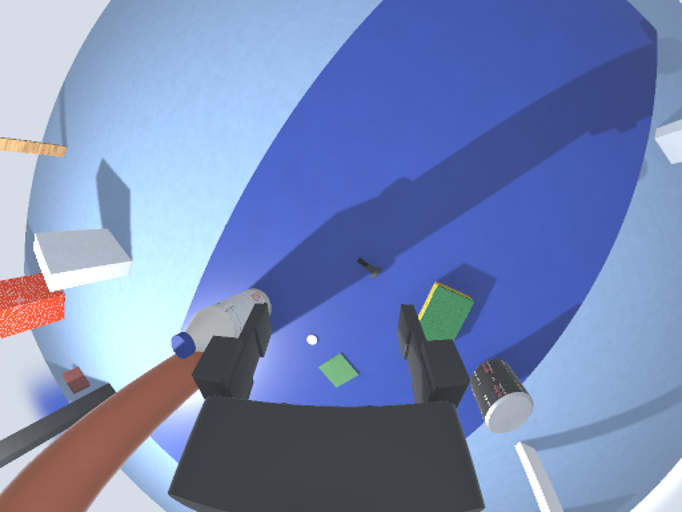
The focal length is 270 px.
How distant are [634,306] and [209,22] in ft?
9.779

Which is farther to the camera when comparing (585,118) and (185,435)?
(185,435)

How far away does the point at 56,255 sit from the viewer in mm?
906

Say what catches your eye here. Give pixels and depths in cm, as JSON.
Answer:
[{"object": "bolt", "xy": [369, 268], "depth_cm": 38.8}, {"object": "can", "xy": [500, 396], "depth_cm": 28.0}, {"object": "bottle", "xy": [217, 322], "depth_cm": 31.0}, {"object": "sponge", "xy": [444, 312], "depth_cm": 35.5}, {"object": "tile", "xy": [339, 370], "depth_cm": 42.8}]

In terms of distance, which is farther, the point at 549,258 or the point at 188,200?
the point at 188,200

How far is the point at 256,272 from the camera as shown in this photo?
0.443 meters

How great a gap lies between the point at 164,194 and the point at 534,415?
2.340 metres

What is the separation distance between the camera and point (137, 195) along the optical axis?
4.364ft

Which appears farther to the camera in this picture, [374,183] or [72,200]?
[72,200]

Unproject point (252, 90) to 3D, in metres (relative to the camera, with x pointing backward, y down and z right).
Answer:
(-1.108, -0.813, -0.434)

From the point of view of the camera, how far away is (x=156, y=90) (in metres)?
1.241

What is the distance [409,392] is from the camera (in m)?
0.410

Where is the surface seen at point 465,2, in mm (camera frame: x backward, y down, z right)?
(-309, -477, 234)

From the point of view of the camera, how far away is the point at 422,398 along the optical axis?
0.367ft

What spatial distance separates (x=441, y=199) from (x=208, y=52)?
5.368 ft

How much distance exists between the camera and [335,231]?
1.337 feet

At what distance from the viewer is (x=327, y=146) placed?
39.6cm

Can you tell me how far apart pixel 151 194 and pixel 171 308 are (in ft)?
2.256
